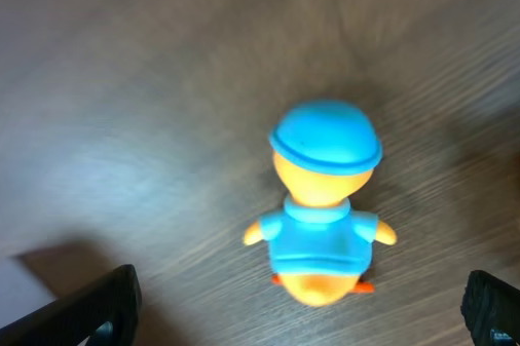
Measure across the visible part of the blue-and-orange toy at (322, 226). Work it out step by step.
Real span ≈ 10.1 cm
Endpoints: (303, 303), (354, 105)
Span in the image = √((354 − 303)² + (303 − 105)²) = 204 px
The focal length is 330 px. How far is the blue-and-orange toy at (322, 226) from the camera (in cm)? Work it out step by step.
Depth = focal length × real span ÷ span in the image = 330 × 10.1 ÷ 204 = 16.3 cm
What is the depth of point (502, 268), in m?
0.197
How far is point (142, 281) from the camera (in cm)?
22.7
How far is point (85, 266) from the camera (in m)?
0.229
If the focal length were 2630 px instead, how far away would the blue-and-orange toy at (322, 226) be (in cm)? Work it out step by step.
Depth = focal length × real span ÷ span in the image = 2630 × 10.1 ÷ 204 = 130.2 cm
